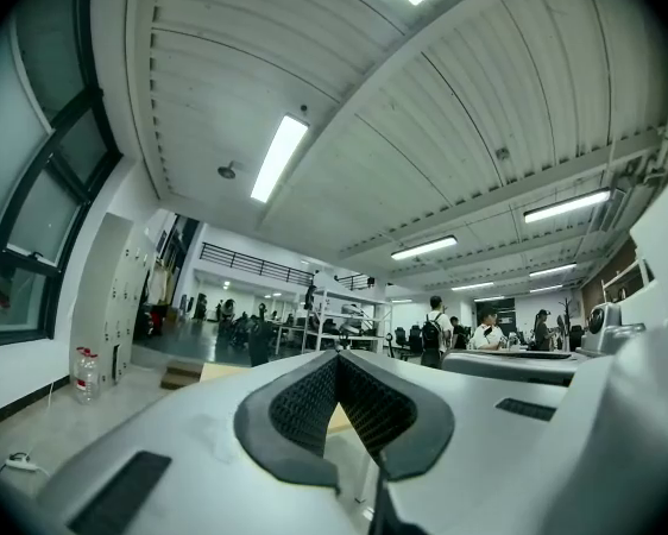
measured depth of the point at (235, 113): 120.6 cm
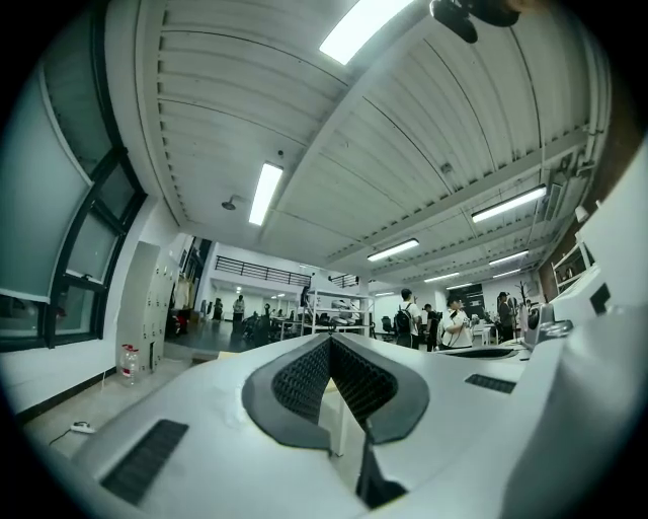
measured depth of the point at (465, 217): 208.7 cm
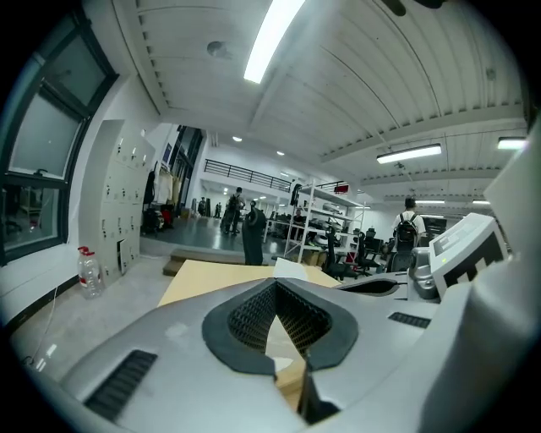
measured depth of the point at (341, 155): 242.9 cm
